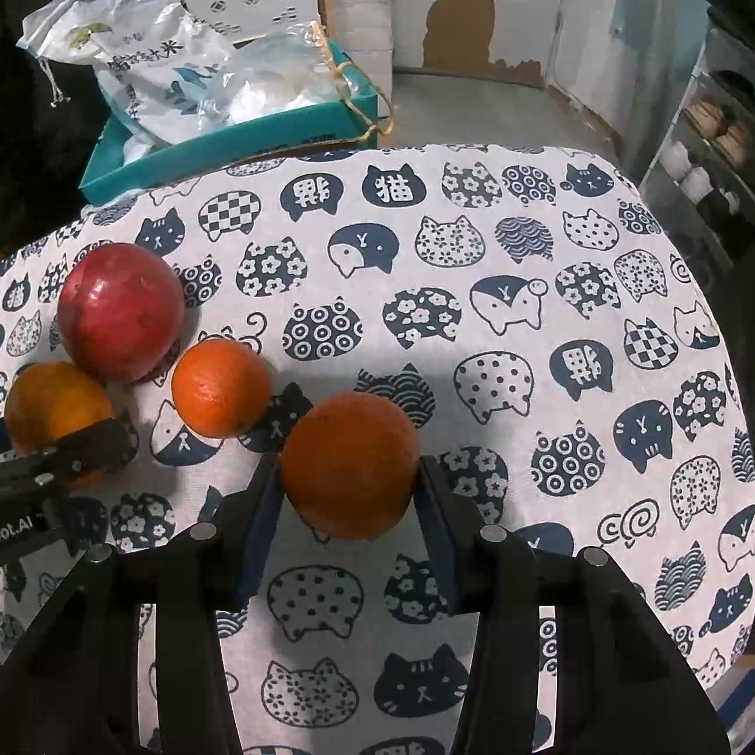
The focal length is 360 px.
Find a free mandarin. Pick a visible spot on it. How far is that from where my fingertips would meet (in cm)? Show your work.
Where the fingertips would meet: at (350, 474), depth ≈ 12.9 cm
Free mandarin: at (221, 385), depth ≈ 13.6 cm
Forward = object depth − fingertip depth = 13.6 − 12.9 = 0.7 cm
Right of the fingertips ≈ -5.1 cm
Down from the fingertips ≈ -3.3 cm
Distance = √(forward² + right² + down²) = √(0.7² + (-5.1)² + (-3.3)²) = 6.1 cm
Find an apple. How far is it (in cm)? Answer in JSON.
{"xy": [122, 310], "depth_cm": 13.5}
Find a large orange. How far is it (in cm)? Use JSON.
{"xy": [54, 406], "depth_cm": 11.7}
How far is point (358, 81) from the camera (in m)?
0.291
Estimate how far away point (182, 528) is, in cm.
14.9
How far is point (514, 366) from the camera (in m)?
0.167
